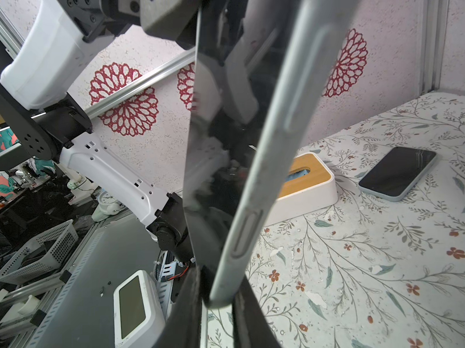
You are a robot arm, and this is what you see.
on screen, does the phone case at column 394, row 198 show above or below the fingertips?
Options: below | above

above

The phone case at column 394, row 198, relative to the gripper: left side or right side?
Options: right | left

right

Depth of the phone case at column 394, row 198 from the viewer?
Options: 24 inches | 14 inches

14 inches

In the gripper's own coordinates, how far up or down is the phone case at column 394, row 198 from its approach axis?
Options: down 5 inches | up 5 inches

down 5 inches

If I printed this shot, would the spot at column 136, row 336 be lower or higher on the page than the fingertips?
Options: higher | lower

lower

